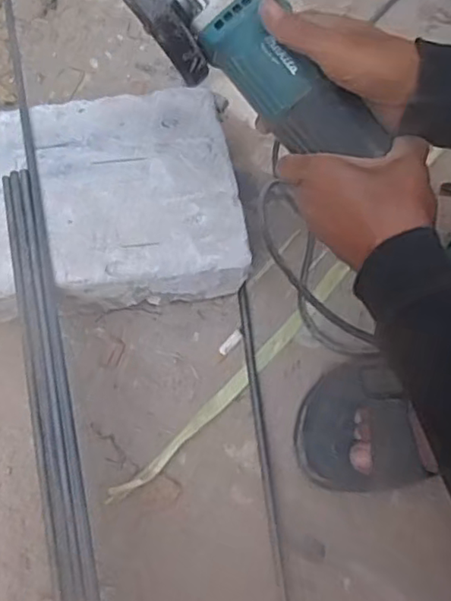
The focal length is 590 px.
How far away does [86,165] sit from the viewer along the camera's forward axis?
0.540m

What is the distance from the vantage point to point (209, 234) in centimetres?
53.2

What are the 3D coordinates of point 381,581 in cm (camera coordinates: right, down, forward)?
(12.2, 23.2, 55.6)

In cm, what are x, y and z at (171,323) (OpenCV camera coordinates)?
(-5.9, 2.1, 60.5)

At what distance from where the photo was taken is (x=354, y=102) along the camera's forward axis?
0.418 metres

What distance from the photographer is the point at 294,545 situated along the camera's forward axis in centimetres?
55.3

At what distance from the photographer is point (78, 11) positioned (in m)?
0.731

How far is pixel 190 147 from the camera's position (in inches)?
21.89

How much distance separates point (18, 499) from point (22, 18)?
0.592 m

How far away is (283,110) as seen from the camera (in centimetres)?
42.5

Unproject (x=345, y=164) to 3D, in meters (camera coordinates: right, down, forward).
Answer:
(0.077, -0.095, 0.414)

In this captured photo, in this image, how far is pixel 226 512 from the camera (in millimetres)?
552

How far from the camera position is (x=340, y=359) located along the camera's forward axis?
60.4 cm

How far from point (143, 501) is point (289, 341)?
0.208 metres
